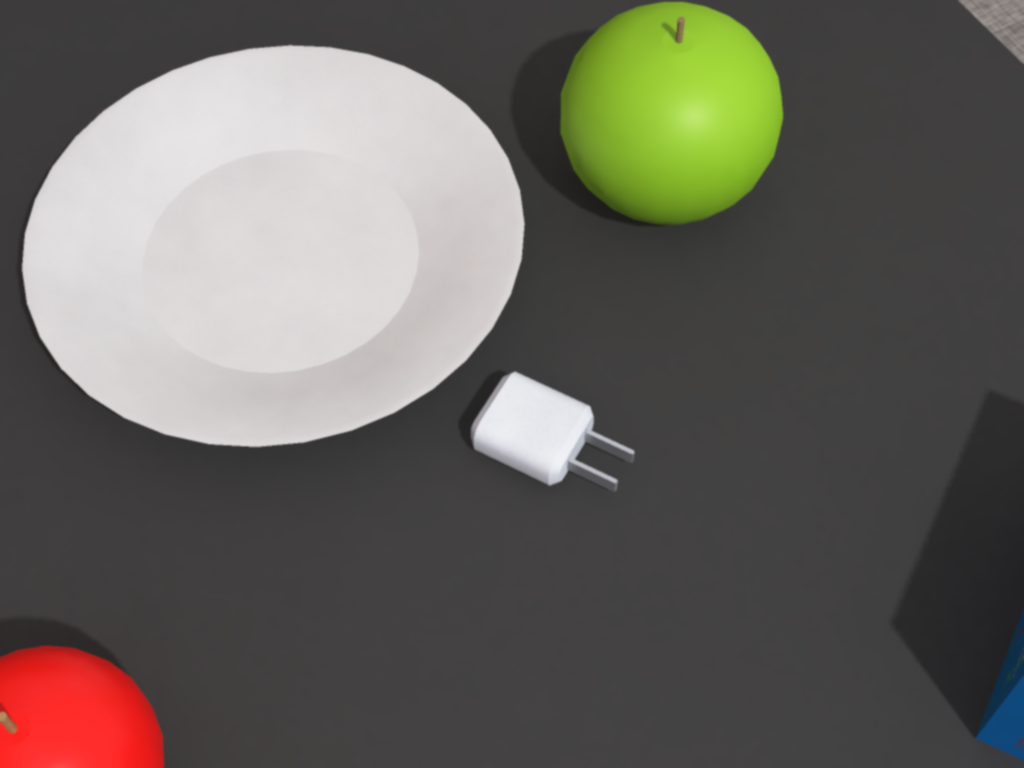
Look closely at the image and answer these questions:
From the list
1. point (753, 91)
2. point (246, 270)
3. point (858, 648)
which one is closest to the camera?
point (858, 648)

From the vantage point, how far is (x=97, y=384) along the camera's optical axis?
1.713 ft

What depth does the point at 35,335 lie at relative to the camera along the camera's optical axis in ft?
1.828

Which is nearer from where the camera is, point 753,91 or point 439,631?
point 439,631

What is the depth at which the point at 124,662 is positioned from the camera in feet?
1.608

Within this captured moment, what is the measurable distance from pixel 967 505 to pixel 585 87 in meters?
0.196

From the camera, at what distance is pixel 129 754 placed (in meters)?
0.425

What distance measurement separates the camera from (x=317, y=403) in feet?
1.721

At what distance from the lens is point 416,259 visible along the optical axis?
568 millimetres

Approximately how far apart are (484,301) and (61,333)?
0.149 meters

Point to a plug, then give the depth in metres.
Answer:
(540, 432), 0.514 metres

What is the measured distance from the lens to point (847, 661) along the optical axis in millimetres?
488

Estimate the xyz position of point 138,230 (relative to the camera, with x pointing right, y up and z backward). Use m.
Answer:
(-0.141, 0.058, -0.575)

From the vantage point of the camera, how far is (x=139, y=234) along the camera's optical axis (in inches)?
22.60

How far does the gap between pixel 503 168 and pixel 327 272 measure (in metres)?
0.077

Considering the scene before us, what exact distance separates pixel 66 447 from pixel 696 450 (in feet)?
0.723

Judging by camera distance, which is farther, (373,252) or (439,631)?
(373,252)

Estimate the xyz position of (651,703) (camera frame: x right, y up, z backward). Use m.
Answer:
(0.044, -0.101, -0.481)
